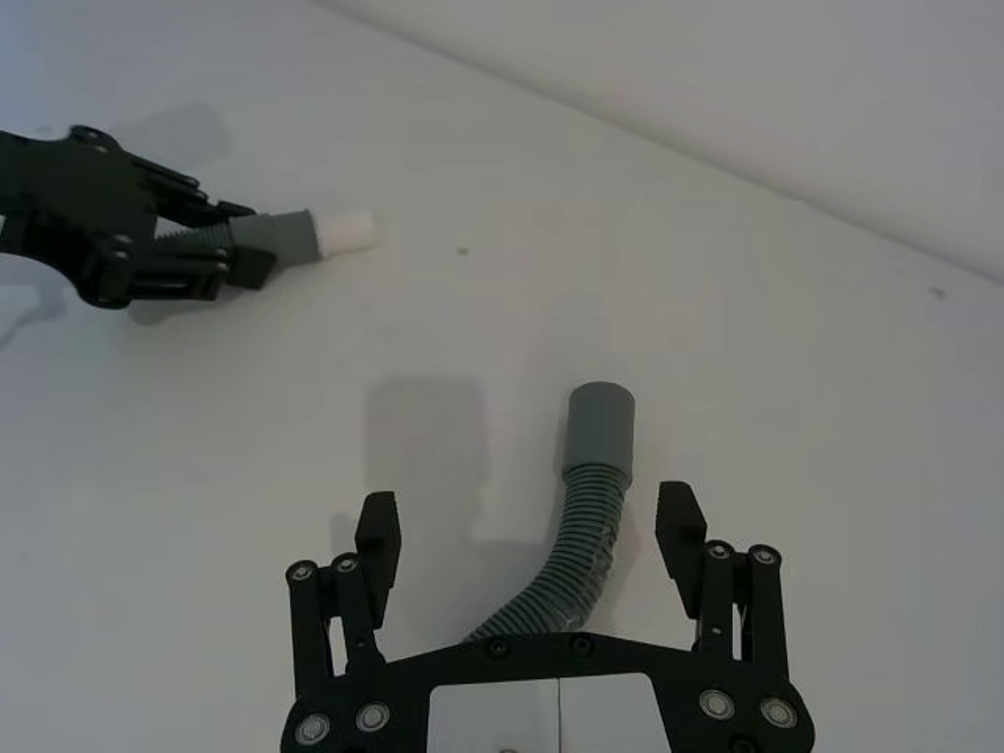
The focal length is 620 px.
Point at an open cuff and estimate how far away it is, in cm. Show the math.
Pixel: (600, 416)
Opposite edges: (566, 427), (632, 434)
Size in pixels = √((632 − 566)² + (434 − 427)²) = 66 px
Real size ≈ 2.6 cm
Depth = focal length × real size ÷ size in pixels = 620 × 2.6 ÷ 66 = 24.4 cm
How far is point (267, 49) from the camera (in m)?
0.385
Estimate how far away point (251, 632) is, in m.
0.199
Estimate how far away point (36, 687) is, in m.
0.182
